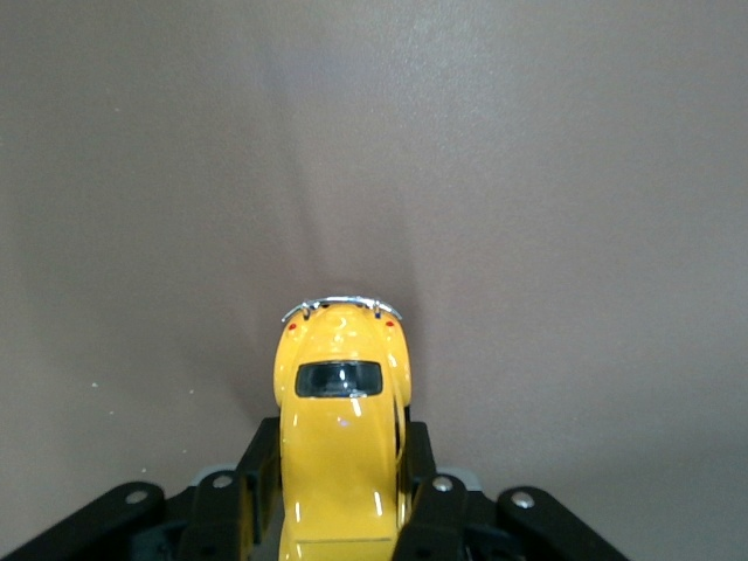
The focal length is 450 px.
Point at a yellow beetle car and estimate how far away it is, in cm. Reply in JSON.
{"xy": [341, 373], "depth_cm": 13.9}
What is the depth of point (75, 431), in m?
0.17
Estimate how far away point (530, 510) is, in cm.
10.3
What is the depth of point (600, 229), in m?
0.17
